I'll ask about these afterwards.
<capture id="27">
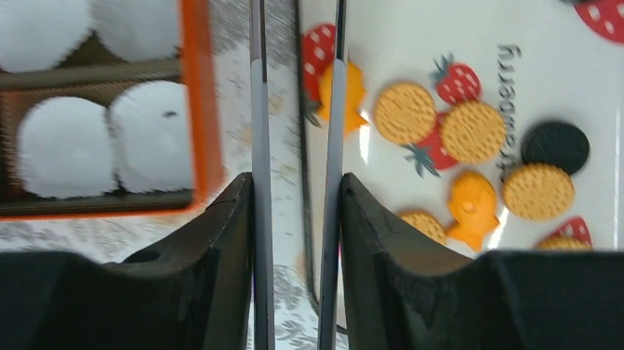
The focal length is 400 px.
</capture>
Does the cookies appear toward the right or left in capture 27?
Right.
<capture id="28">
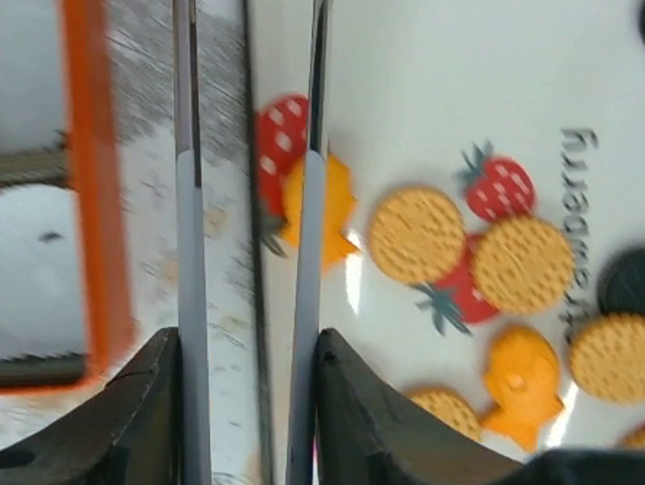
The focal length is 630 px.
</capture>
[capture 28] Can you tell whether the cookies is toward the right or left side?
Right.
